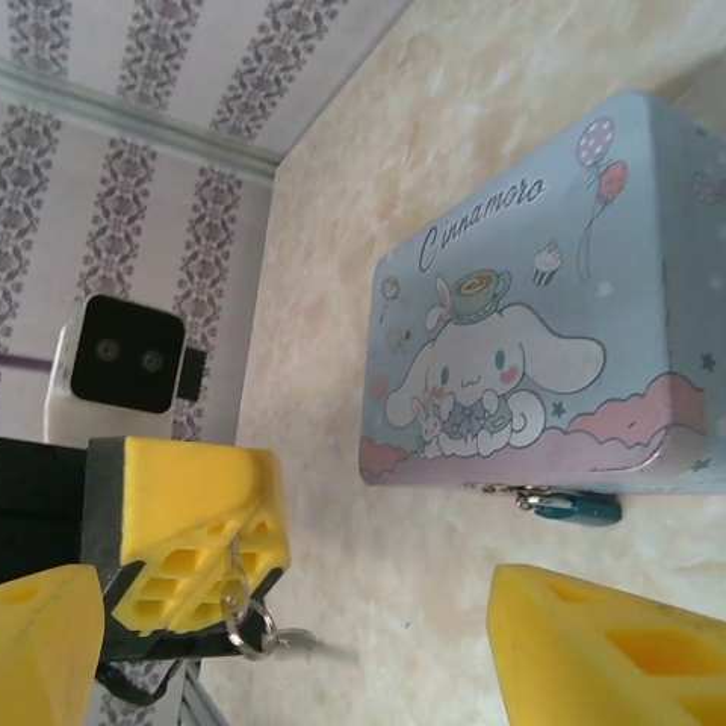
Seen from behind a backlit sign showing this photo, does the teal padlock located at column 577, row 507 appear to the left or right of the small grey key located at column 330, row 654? left
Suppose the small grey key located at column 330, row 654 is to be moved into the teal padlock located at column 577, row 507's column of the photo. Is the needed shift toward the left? no
